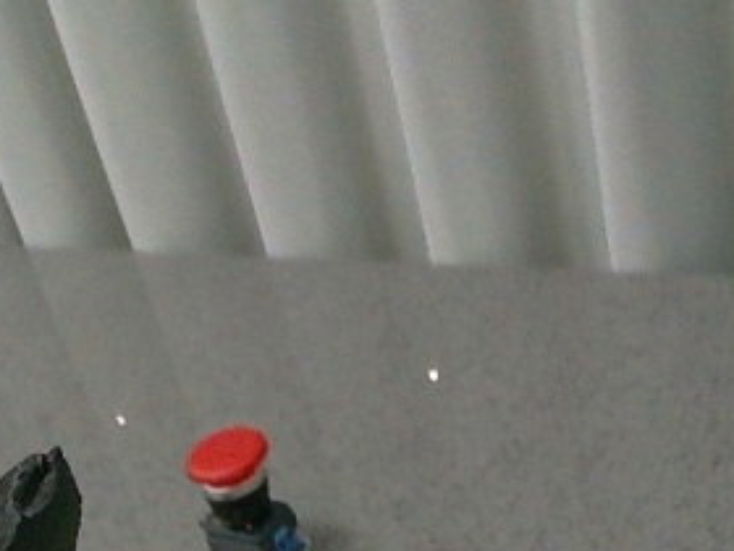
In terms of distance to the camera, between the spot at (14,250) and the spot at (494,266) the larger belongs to the spot at (14,250).
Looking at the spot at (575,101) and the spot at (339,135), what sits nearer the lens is the spot at (575,101).
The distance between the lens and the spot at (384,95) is 78 cm.
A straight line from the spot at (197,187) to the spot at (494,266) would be 28 cm long.
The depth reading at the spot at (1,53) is 89 cm.
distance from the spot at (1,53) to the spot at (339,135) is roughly 31 cm
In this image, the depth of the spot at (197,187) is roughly 89 cm.
